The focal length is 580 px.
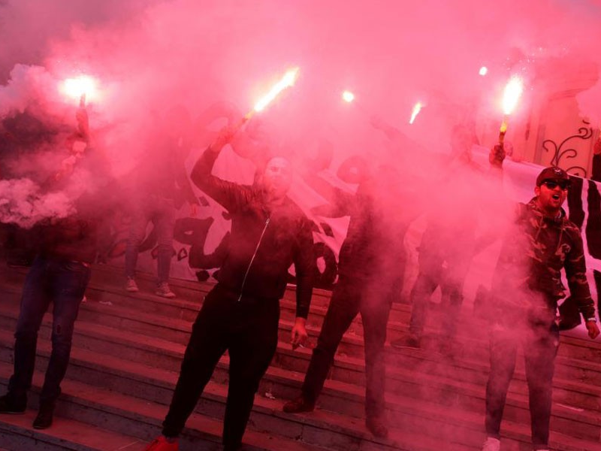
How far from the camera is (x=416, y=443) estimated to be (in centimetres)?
377

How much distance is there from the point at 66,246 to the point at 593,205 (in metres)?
4.98

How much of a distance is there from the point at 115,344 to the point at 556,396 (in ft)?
11.8

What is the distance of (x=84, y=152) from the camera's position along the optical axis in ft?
13.4

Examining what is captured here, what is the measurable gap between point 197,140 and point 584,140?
5317mm

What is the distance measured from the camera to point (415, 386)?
14.7 feet

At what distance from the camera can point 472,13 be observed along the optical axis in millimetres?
3541

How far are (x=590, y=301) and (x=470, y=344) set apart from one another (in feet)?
5.43

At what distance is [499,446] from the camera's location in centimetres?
378

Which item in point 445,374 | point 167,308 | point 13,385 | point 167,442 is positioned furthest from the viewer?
point 167,308

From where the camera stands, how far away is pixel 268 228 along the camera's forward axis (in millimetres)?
3396

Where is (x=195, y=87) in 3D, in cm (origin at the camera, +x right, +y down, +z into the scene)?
(-107, -141, 590)

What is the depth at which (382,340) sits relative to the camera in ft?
12.8

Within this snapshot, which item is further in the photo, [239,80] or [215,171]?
[215,171]

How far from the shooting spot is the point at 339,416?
13.6 feet

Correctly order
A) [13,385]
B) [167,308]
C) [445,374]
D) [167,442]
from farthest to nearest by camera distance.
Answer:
[167,308]
[445,374]
[13,385]
[167,442]

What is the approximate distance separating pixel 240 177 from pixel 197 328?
336 cm

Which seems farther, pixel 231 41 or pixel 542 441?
pixel 231 41

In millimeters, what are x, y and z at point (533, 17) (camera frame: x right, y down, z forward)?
(1355, -1211, 3344)

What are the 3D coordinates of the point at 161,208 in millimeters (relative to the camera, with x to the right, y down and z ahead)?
(-1409, -172, 5855)

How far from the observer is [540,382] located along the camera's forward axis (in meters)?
3.46

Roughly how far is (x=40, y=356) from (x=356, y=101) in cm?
351

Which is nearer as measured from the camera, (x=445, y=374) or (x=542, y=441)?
(x=542, y=441)
